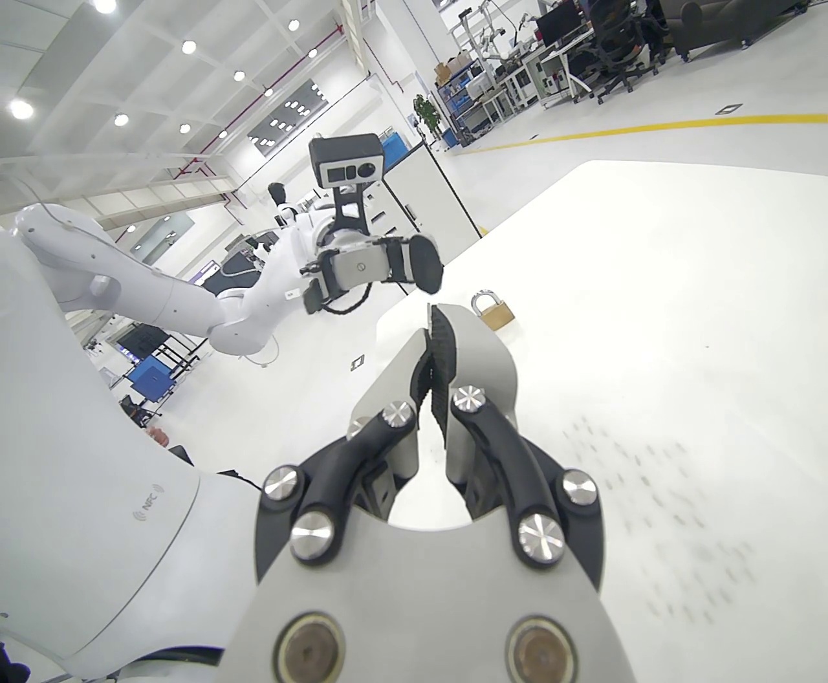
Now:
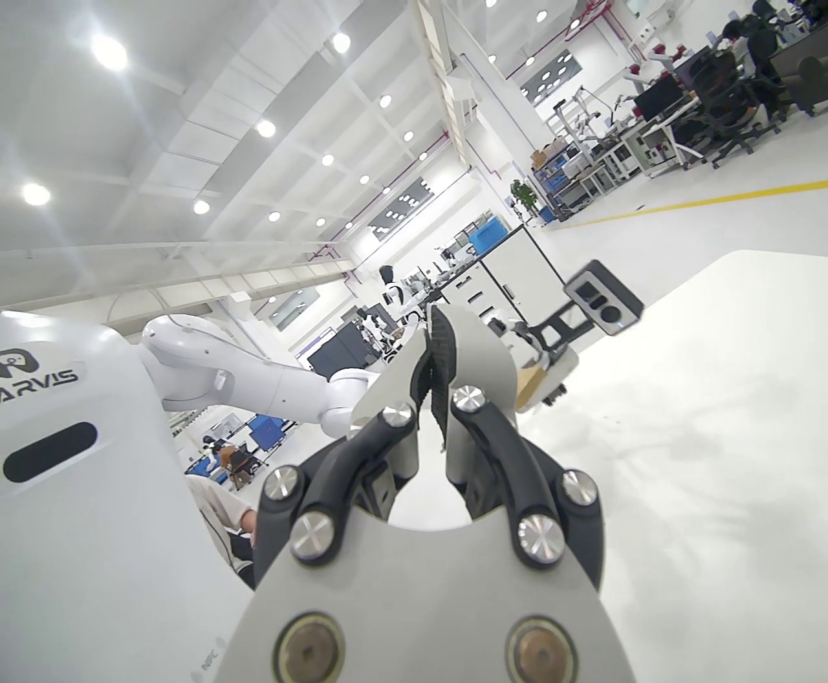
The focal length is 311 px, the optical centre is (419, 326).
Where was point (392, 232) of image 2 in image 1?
[279, 146]
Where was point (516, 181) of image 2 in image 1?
[419, 96]
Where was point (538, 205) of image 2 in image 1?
[441, 127]
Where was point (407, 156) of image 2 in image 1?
[292, 51]
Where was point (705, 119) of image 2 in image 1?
[597, 52]
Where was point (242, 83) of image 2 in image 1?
out of view
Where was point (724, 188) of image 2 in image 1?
[605, 123]
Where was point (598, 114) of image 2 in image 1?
[502, 31]
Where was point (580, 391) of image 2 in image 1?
[463, 277]
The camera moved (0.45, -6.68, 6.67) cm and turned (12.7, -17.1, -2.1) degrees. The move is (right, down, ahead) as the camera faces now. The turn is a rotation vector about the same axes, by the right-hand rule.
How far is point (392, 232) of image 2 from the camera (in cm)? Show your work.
Match in image 1: (279, 146)
Lens distortion: small
With the camera's turn undone = (279, 146) rotated by (-12.7, 17.1, 2.1) degrees = (392, 236)
Parallax in y = 236 - 232 = 4 px, too small to triangulate
Depth ~ 612.6 cm
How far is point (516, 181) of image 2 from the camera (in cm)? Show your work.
Match in image 1: (419, 96)
Lens distortion: small
With the camera's turn undone = (419, 96) rotated by (-12.7, 17.1, 2.1) degrees = (516, 183)
Parallax in y = 183 - 181 = 2 px, too small to triangulate
Depth ~ 602.1 cm
